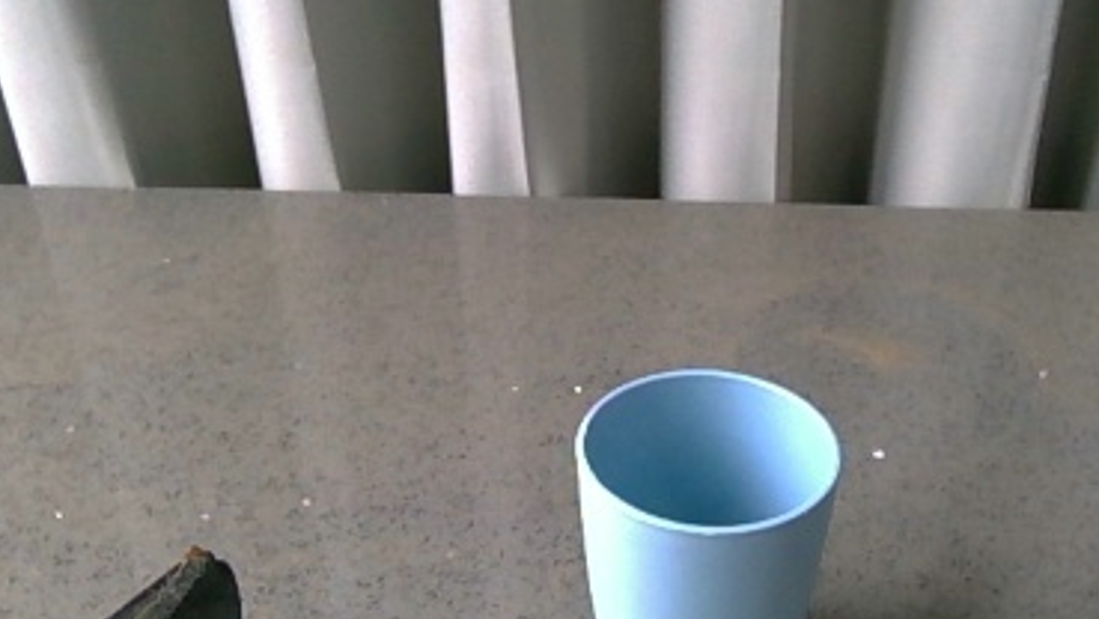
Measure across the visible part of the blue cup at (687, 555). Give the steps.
Actual size ≈ 6.7 cm
Opposite edges: (588, 555), (820, 555)
Apparent size = 820 − 588 = 232 px
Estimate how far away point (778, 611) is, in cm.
34.6
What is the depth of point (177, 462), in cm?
51.5
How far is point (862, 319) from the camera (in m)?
0.621
